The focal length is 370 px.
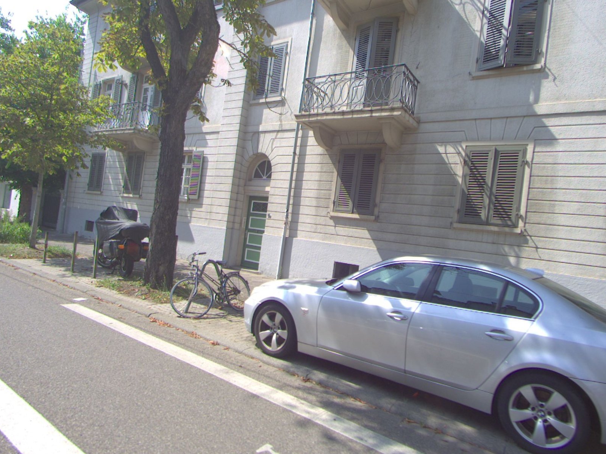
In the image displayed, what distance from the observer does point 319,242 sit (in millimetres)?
10430

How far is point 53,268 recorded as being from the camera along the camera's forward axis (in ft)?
30.0

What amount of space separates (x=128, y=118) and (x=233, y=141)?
259 inches

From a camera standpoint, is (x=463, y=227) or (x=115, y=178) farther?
(x=115, y=178)

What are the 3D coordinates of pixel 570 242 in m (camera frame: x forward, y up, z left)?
(7.09, -0.29, -5.25)

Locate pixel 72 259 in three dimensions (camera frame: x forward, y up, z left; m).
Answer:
(10.82, -0.88, 6.48)

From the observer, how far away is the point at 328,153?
10.6 meters

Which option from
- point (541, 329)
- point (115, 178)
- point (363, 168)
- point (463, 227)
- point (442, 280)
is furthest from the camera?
point (115, 178)

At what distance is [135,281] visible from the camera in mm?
8031

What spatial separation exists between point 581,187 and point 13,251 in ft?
45.0

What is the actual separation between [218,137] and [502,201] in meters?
9.09

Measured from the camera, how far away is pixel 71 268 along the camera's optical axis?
9387 mm

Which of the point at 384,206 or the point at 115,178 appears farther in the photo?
the point at 115,178

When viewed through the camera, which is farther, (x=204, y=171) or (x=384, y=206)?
(x=204, y=171)

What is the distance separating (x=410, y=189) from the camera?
9.05 m

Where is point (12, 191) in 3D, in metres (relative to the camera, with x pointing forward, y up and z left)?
(27.70, 2.41, 20.67)

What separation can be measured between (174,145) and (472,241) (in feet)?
21.4

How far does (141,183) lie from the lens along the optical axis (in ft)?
50.2

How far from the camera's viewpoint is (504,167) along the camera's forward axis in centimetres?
795

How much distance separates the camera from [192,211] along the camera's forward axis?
13377mm

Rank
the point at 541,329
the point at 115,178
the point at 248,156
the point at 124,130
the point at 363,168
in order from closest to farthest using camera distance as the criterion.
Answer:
the point at 541,329
the point at 363,168
the point at 248,156
the point at 124,130
the point at 115,178

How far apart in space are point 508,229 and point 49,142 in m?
11.6

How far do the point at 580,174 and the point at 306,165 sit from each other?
6607 mm
